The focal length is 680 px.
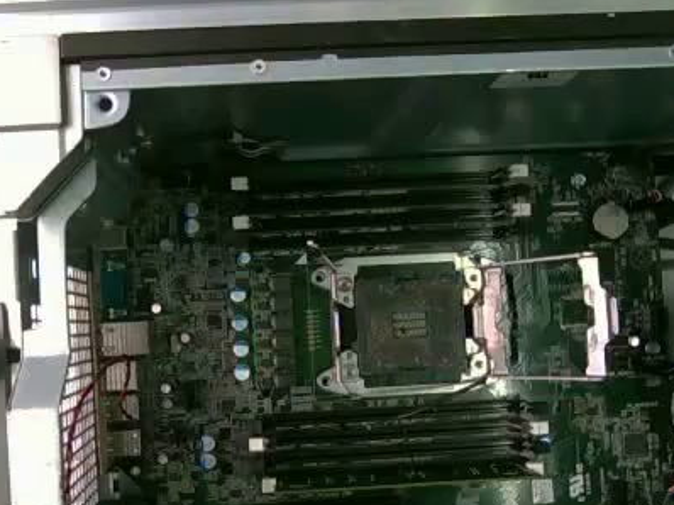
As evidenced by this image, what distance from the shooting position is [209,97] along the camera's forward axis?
23.5cm

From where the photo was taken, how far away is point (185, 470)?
0.34 metres

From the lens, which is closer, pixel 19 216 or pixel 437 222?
pixel 19 216

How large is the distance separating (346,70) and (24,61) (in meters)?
0.10

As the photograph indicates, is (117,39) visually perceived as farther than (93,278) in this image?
No

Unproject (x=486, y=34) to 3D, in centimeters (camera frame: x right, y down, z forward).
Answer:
(4.8, -7.0, 23.0)

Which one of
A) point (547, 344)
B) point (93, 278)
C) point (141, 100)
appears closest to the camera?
point (141, 100)

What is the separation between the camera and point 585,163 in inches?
15.50

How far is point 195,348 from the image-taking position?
0.35 meters

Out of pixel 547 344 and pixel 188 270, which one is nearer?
pixel 188 270

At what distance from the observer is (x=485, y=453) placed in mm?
362

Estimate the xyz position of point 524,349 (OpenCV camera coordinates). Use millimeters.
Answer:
(101, 54, 377)

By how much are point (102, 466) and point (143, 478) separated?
0.04 m

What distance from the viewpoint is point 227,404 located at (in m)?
0.35

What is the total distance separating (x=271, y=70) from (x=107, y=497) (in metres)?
0.22

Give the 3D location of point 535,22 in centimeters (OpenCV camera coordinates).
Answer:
(6.4, -7.4, 23.3)

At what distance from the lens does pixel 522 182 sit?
381 millimetres

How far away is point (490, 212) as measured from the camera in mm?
379

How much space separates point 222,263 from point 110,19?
0.16m

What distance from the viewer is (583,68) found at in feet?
0.77

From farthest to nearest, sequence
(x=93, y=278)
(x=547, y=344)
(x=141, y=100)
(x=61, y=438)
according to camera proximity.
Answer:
1. (x=547, y=344)
2. (x=93, y=278)
3. (x=141, y=100)
4. (x=61, y=438)

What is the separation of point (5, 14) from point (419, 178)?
0.25 m

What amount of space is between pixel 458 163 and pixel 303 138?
0.10m
